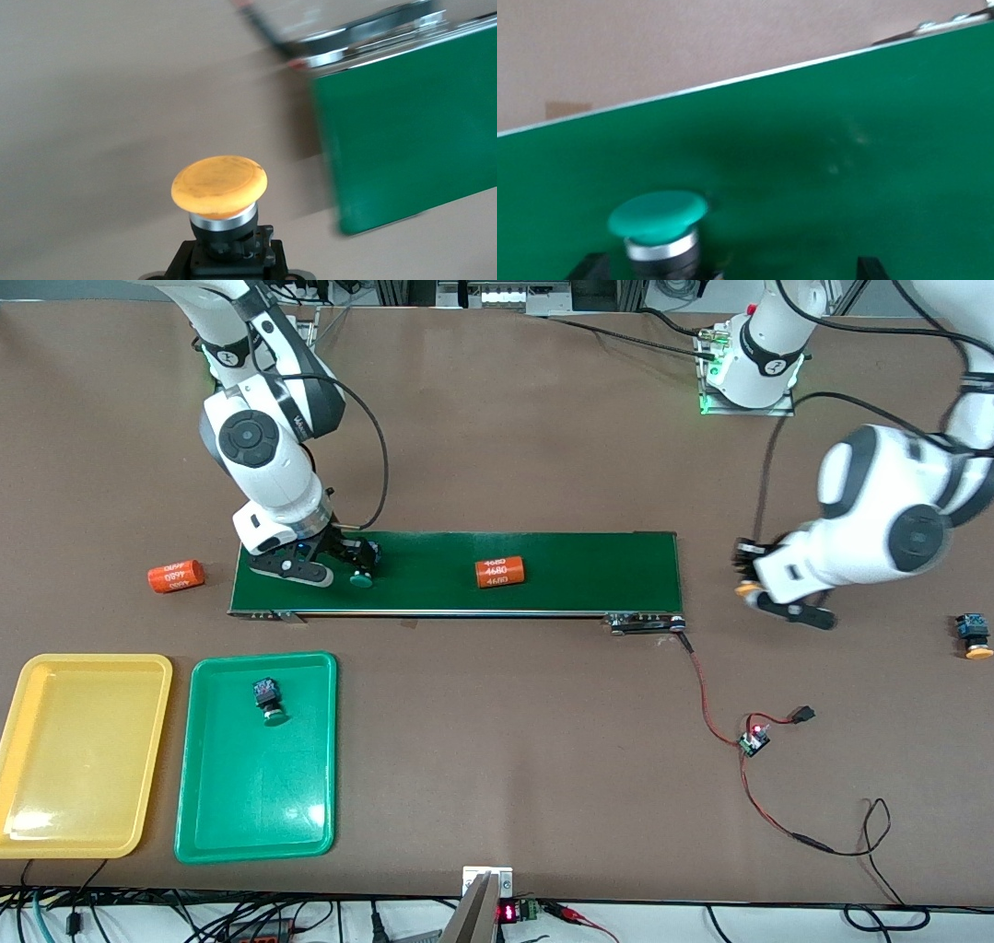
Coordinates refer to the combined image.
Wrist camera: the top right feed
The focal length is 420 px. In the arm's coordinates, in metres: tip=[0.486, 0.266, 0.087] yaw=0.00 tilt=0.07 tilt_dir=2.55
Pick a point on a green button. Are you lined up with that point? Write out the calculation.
Green button: at (660, 259)
Where the gripper would land: (742, 245)
Error right in the picture ≈ -0.032 m
Error up in the picture ≈ 0.000 m
Picture right, in the arm's axes = (cos(yaw), sin(yaw)) = (cos(0.00), sin(0.00)) = (1.000, 0.000)
Picture up, in the arm's axes = (-sin(yaw), cos(yaw)) = (0.000, 1.000)
Move = error right × picture right + error up × picture up = -0.032 × (1.000, 0.000) + 0.000 × (0.000, 1.000) = (-0.032, 0.000) m
Target = tip + move = (0.486, 0.266) + (-0.032, 0.000) = (0.454, 0.266) m
Distance to move = √((-0.032)² + 0.000²) = 0.032 m
Lined up (within 0.02 m)? 0.032 ≥ 0.02, so no
